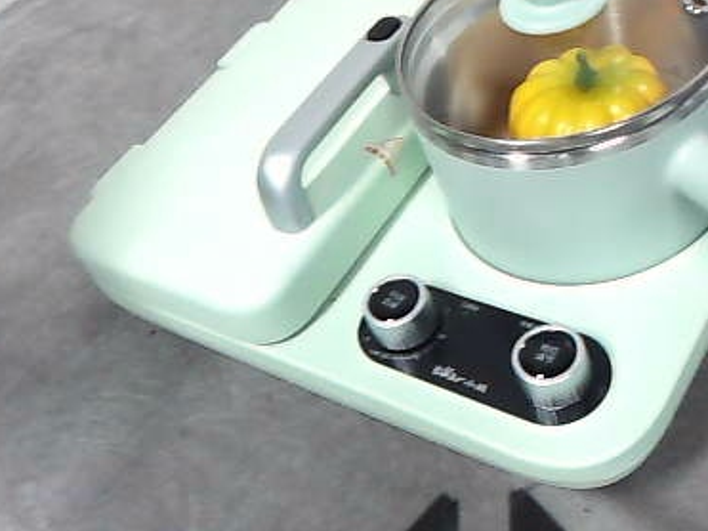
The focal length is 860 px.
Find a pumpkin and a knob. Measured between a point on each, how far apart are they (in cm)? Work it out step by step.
Pumpkin: at (588, 88), depth ≈ 42.4 cm
Knob: at (550, 358), depth ≈ 37.5 cm
Difference across the image ≈ 13.2 cm
Depth difference = 42.4 - 37.5 = 4.9 cm
Distance = √(difference across the image² + depth difference²) = √(13.2² + 4.9²) = 14.1 cm
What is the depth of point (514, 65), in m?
0.442
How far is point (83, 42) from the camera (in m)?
0.798
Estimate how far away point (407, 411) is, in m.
0.401
